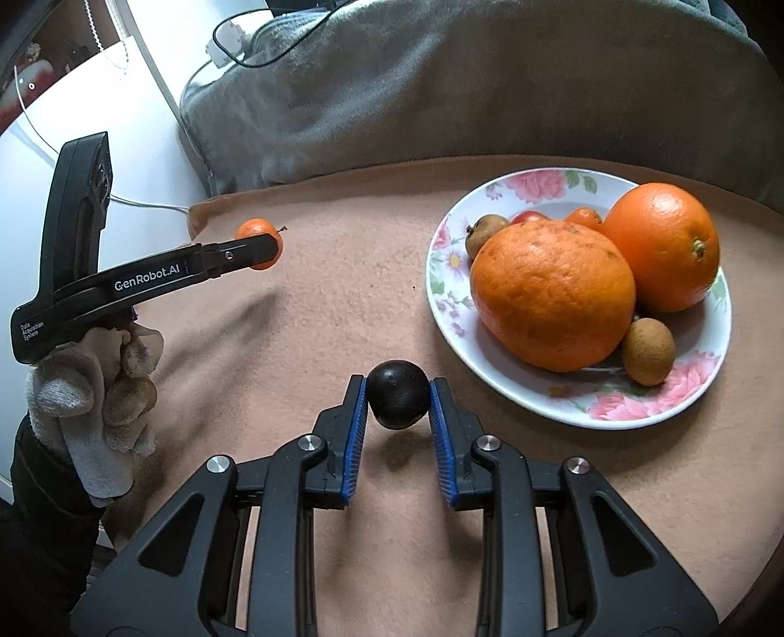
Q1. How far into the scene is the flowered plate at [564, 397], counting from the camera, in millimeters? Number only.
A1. 101

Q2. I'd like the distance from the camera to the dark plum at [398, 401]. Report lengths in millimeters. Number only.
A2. 104

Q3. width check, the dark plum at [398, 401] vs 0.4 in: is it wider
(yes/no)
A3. Yes

